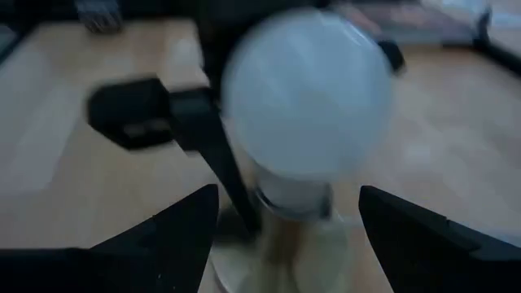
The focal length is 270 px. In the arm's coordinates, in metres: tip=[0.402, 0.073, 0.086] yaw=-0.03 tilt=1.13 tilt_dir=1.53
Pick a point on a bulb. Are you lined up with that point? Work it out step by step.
Bulb: pixel (305, 97)
Going straight down, the gripper lands at: (287, 193)
Offset right in the image ≈ 0.002 m
Offset up in the image ≈ 0.005 m
Image right, in the arm's axes = (cos(yaw), sin(yaw)) = (cos(-0.03), sin(-0.03)) = (1.000, -0.030)
Image up, in the arm's axes = (-sin(yaw), cos(yaw)) = (0.030, 1.000)
Move = offset right * image right + offset up * image up = 0.002 * (1.000, -0.030) + 0.005 * (0.030, 1.000) = (0.002, 0.005) m
Goal = tip + move = (0.402, 0.073) + (0.002, 0.005) = (0.404, 0.078) m
Length of the move = sqrt(0.002^2 + 0.005^2) = 0.005 m
Lined up (within 0.02 m)? 0.005 < 0.02, so yes
